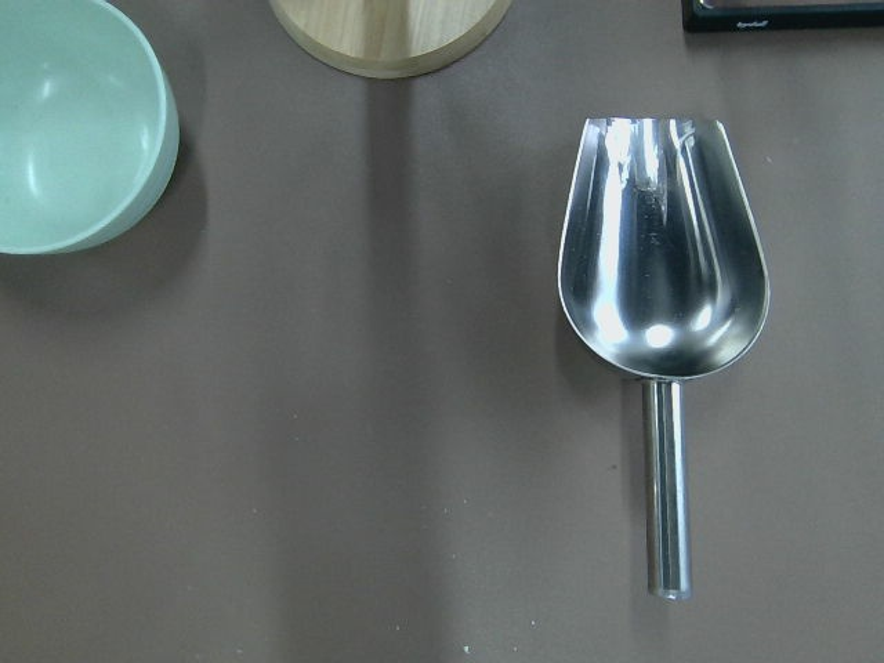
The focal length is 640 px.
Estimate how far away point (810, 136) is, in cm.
34.4
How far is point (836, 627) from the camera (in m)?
0.32
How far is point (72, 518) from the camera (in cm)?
34.8
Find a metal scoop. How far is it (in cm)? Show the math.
Location: (662, 285)
Opposite edges: (663, 119), (663, 597)
Size in the image = 597 - 119 = 478 px
Physical size ≈ 23.5 cm
Distance = focal length × physical size / size in the image = 640 × 23.5 / 478 = 31.5 cm
